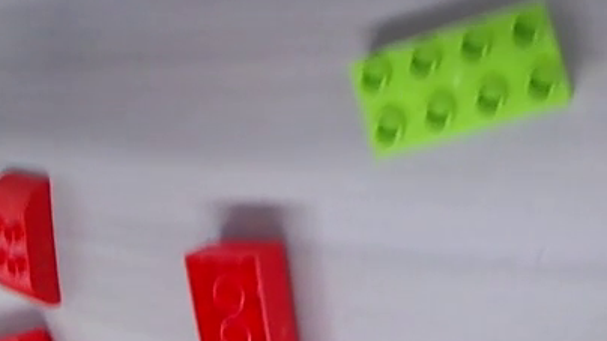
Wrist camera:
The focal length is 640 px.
Guess the length of the green brick at column 486, row 72. Measure in millimeters. Digits only.
Answer: 62
How far back from the lens is the green brick at column 486, row 72 in millimeters? Digits only.
Answer: 182
The green brick at column 486, row 72 — how wide is it in reality in millimeters? Digits only.
Answer: 31
